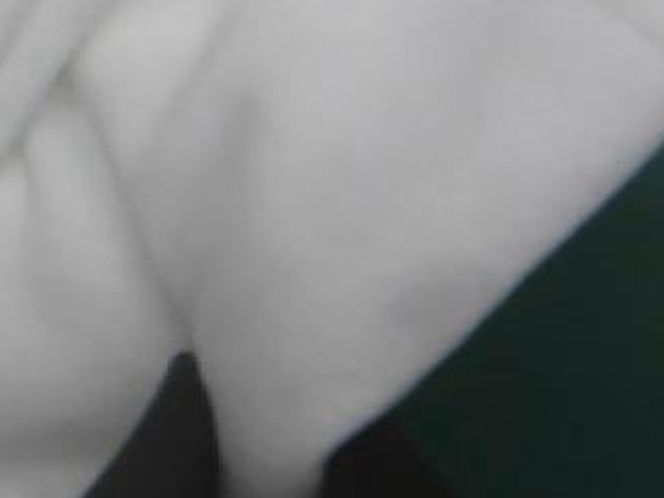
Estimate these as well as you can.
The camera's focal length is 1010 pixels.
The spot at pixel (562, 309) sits 17.6 centimetres from the camera.
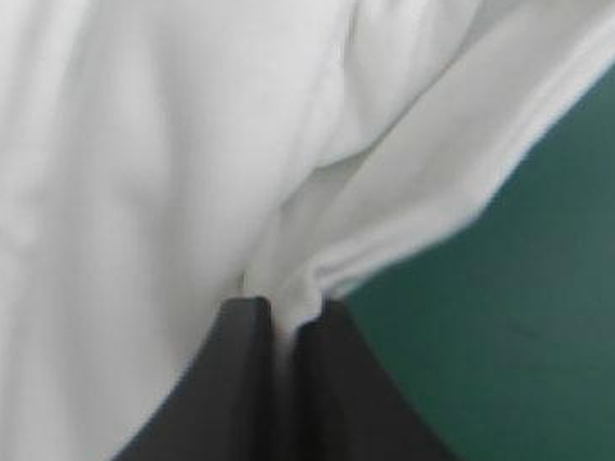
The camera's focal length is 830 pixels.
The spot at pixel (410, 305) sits 19.7 centimetres from the camera.
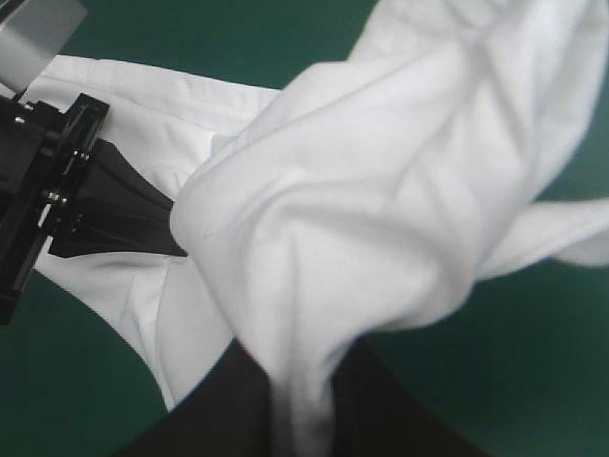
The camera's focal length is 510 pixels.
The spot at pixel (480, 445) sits 22.8 centimetres from the camera.
